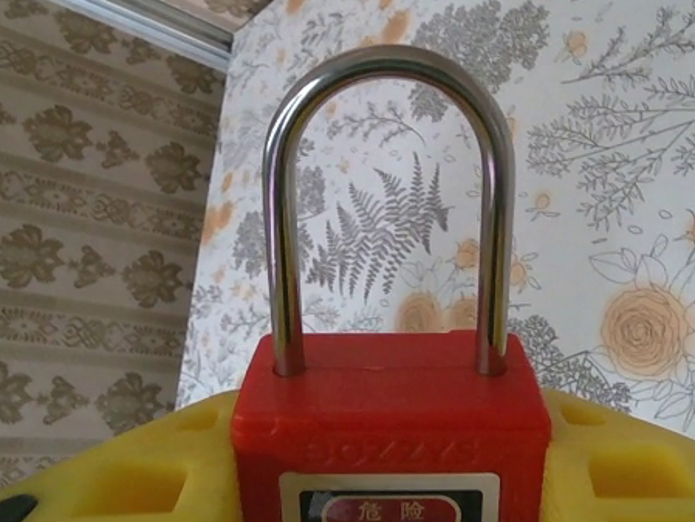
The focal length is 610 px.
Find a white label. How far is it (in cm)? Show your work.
Pixel: (356, 521)
Endpoints: (284, 520), (497, 520)
Apparent size = 497 - 284 = 213 px
Actual size ≈ 2.7 cm
Distance from the camera = focal length * actual size / apparent size = 610 * 2.7 / 213 = 7.7 cm
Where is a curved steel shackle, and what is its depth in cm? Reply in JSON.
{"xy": [387, 61], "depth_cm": 7.0}
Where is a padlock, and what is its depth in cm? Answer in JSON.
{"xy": [392, 448], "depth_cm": 7.2}
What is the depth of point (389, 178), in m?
0.442
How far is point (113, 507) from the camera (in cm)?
7.1
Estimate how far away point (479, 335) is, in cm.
8.2
